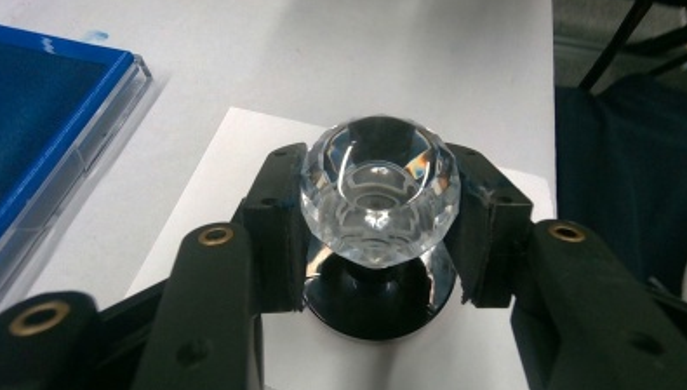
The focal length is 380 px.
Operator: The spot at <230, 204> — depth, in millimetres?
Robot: 149
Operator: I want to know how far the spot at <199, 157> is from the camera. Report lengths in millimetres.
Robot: 160
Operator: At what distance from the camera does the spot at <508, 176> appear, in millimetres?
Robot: 154
